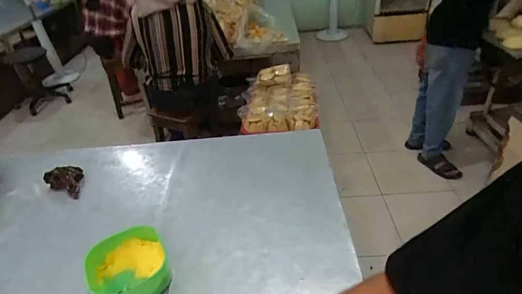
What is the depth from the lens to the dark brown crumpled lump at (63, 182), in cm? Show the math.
Edges: (42, 177), (84, 177)
Physical span across the line of sight: about 10.1 cm
Span in the image = 84 - 42 = 42 px
Focal length: about 340 px
Depth = focal length * physical span / span in the image = 340 * 10.1 / 42 = 81.8 cm
